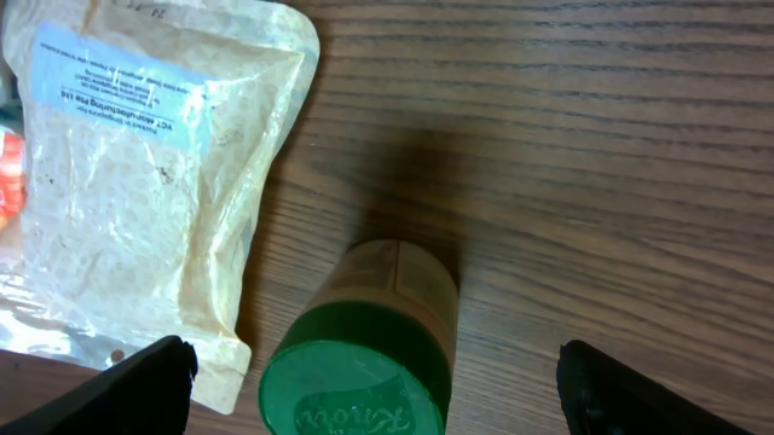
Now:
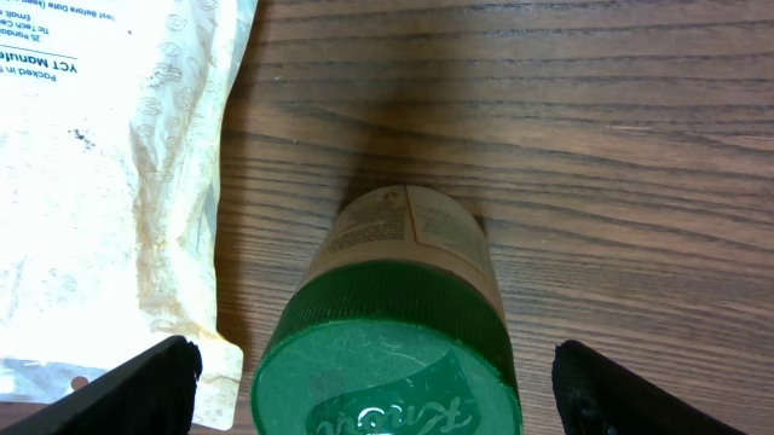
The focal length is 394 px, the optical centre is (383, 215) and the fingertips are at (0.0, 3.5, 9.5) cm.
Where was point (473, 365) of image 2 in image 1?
[412, 386]
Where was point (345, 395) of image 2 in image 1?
[323, 394]
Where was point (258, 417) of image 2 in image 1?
[261, 401]
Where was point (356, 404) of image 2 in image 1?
[330, 401]
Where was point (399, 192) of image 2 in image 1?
[393, 247]
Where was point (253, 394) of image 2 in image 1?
[260, 384]
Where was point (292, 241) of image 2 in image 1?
[305, 268]
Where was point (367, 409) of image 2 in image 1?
[337, 406]
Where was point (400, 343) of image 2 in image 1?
[365, 362]
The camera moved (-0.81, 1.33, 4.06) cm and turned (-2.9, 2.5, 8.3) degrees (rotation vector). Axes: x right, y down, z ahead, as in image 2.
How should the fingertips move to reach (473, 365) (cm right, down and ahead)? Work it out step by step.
Same point in image 1: (412, 386)
Lens distortion: small
With the camera's turn undone = (412, 386) rotated by (2.9, -2.5, -8.3) degrees = (417, 358)
Shift in x = 417 - 473 = -56 px
Pixels from centre = 417 - 383 = 34 px
Depth = (focal length × move right - pixels from centre × move ahead) / shift = (394 × (-0.81) - 34 × 4.06) / (-56) = (-319.14 - 138.04) / (-56) = -457.18 / (-56) = 8.2 cm
Right of the camera = (x - centre x) × depth / focal length = (473 - 383) × 8.2 / 394 = 1.9 cm
Down from the camera = (y - centre y) × depth / focal length = (365 - 215) × 8.2 / 394 = 3.1 cm
Offset = (right, down, depth) - fingertips = (1.9, 3.1, 8.2) - (0.0, 3.5, 9.5) = (1.9, -0.4, -1.3) cm
Between the fingers? yes
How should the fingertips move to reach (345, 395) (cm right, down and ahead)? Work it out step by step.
Same point in image 1: (323, 394)
Lens distortion: small, but the parallax is too slight for a reliable depth
Depth by eye ≈ 8.9 cm
Right of the camera = (x - centre x) × depth / focal length = (345 - 383) × 8.9 / 394 = -0.9 cm
Down from the camera = (y - centre y) × depth / focal length = (395 - 215) × 8.9 / 394 = 4.1 cm
Offset = (right, down, depth) - fingertips = (-0.9, 4.1, 8.9) - (0.0, 3.5, 9.5) = (-0.9, 0.6, -0.6) cm
Between the fingers? yes
